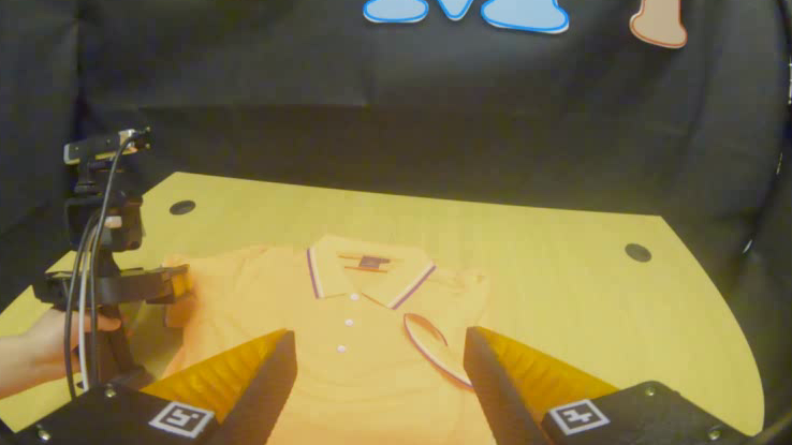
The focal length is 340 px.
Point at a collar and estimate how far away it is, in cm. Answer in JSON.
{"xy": [414, 265], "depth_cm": 43.1}
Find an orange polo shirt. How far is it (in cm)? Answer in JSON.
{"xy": [357, 410], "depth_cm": 24.5}
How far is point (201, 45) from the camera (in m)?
0.560
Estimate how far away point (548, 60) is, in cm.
48.5
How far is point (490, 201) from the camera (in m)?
0.625
